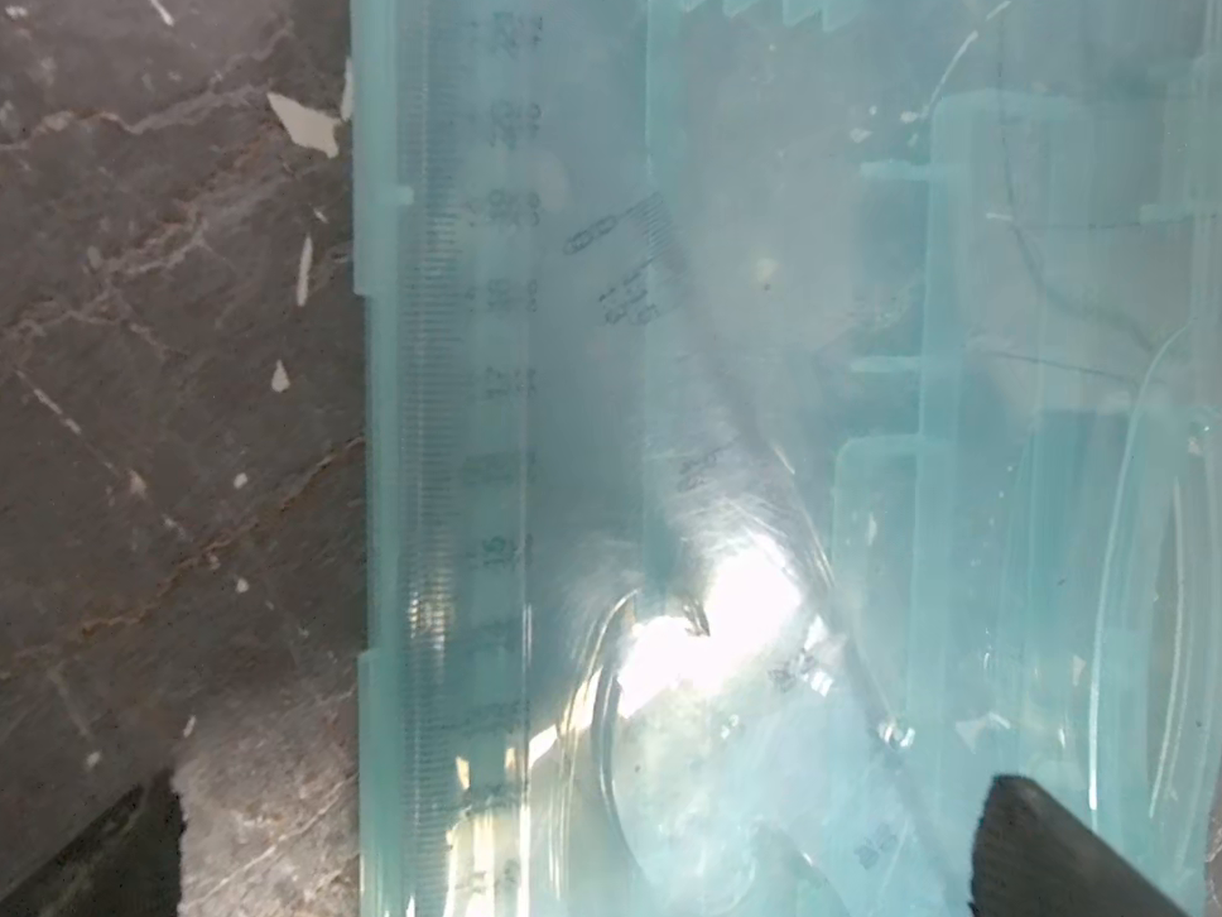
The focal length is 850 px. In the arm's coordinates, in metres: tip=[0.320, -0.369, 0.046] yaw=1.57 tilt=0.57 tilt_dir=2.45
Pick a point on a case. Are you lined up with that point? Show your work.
Case: at (812, 226)
Where the gripper would land: (509, 737)
Error right in the picture ≈ 0.049 m
Error up in the picture ≈ 0.069 m
Picture right, in the arm's axes = (cos(yaw), sin(yaw)) = (cos(1.57), sin(1.57)) = (0.001, 1.000)
Picture up, in the arm's axes = (-sin(yaw), cos(yaw)) = (-1.000, 0.001)
Move = error right × picture right + error up × picture up = 0.049 × (0.001, 1.000) + 0.069 × (-1.000, 0.001) = (-0.069, 0.049) m
Target = tip + move = (0.320, -0.369) + (-0.069, 0.049) = (0.251, -0.320) m
Length of the move = √((-0.069)² + 0.049²) = 0.085 m
Lined up (within 0.02 m)? 0.085 ≥ 0.02, so no
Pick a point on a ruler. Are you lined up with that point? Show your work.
Ruler: at (479, 425)
Where the gripper would land: (509, 737)
Error right in the picture ≈ -0.005 m
Error up in the picture ≈ 0.042 m
Picture right, in the arm's axes = (cos(yaw), sin(yaw)) = (cos(1.57), sin(1.57)) = (0.001, 1.000)
Picture up, in the arm's axes = (-sin(yaw), cos(yaw)) = (-1.000, 0.001)
Move = error right × picture right + error up × picture up = -0.005 × (0.001, 1.000) + 0.042 × (-1.000, 0.001) = (-0.042, -0.005) m
Target = tip + move = (0.320, -0.369) + (-0.042, -0.005) = (0.278, -0.374) m
Length of the move = √((-0.042)² + (-0.005)²) = 0.042 m
Lined up (within 0.02 m)? 0.042 ≥ 0.02, so no
